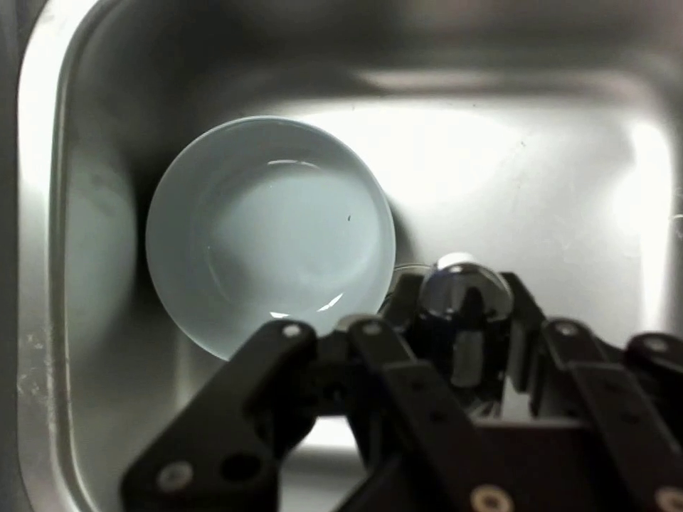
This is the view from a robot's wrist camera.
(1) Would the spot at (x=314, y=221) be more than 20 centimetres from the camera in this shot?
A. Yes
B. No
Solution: A
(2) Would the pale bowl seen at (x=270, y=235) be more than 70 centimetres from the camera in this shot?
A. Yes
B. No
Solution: B
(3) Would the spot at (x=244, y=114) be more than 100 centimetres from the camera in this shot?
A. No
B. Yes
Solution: A
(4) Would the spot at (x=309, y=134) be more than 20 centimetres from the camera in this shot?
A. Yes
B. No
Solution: A
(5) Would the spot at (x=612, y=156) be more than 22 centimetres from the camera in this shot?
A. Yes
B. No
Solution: A
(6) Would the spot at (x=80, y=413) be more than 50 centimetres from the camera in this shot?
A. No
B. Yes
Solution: A
